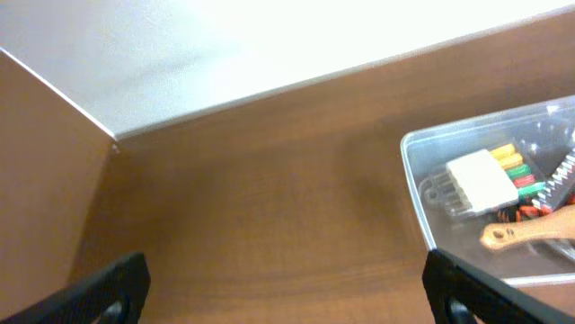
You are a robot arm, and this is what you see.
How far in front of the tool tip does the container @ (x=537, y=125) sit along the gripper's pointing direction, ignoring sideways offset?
27.6 centimetres

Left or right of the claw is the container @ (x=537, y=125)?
Right

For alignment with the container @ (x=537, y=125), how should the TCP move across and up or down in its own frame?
31.2 centimetres to the right, 4.5 centimetres down

